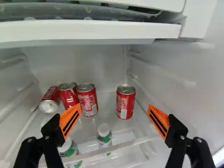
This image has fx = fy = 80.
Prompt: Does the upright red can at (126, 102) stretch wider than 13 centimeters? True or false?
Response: False.

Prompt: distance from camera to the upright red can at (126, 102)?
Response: 24.0 centimeters or so.

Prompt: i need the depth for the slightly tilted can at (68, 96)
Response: That's 25.1 centimeters.

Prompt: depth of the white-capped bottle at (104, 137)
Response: Somewhere near 27.4 centimeters.

